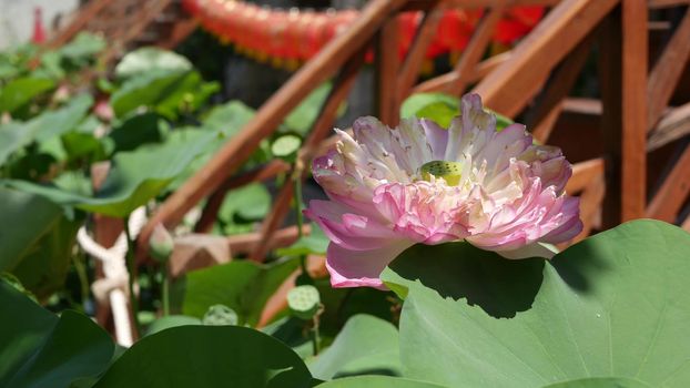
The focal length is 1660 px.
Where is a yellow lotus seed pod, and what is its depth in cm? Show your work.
Pixel: (443, 171)
Edges: (420, 169), (462, 174)
Span in pixels = √((462 - 420)² + (174 - 169)²) = 42 px
Physical span ≈ 3.0 cm
Depth = focal length · physical span / span in pixels = 1660 · 3.0 / 42 = 118.6 cm
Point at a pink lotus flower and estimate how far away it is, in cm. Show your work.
Pixel: (438, 192)
Edges: (310, 203), (569, 176)
Span in pixels = √((569 - 310)² + (203 - 176)²) = 260 px
Physical span ≈ 18.6 cm
Depth = focal length · physical span / span in pixels = 1660 · 18.6 / 260 = 118.8 cm
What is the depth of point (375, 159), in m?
1.21
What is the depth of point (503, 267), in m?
1.19
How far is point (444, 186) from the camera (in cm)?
117.2
